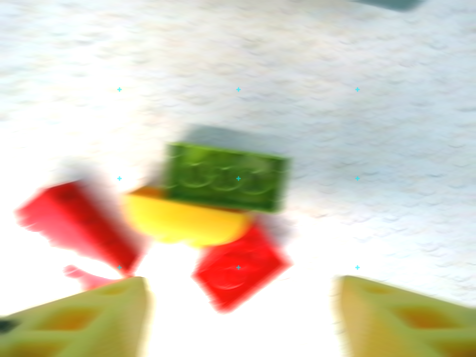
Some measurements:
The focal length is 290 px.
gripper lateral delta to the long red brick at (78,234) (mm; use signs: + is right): -82
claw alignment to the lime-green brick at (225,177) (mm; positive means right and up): [-9, +4]
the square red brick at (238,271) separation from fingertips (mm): 72
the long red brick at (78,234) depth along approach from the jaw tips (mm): 50
